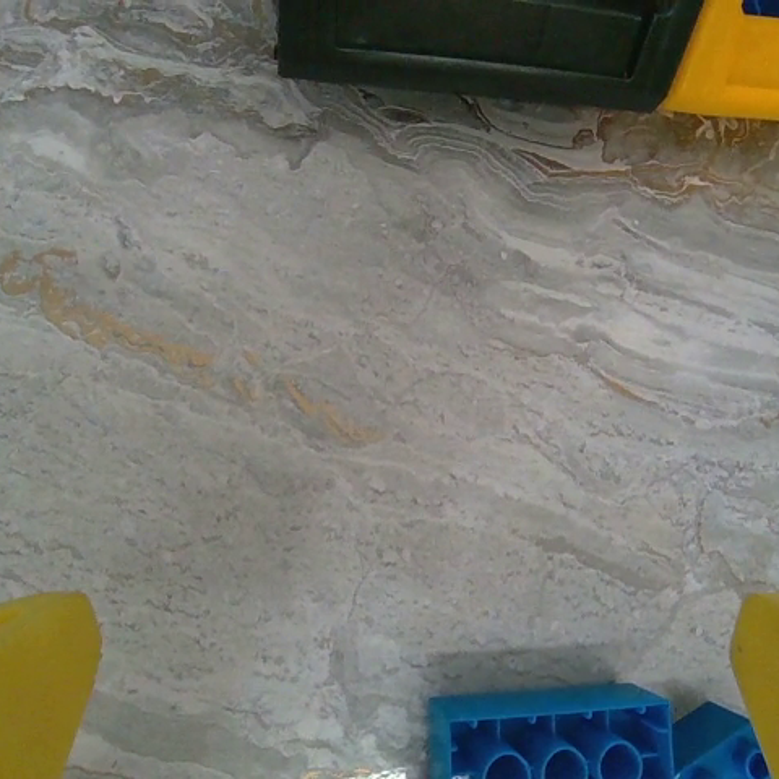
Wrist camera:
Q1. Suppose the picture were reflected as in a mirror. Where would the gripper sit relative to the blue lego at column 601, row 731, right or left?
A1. Right

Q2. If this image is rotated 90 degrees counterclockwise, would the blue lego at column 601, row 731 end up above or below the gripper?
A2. Above

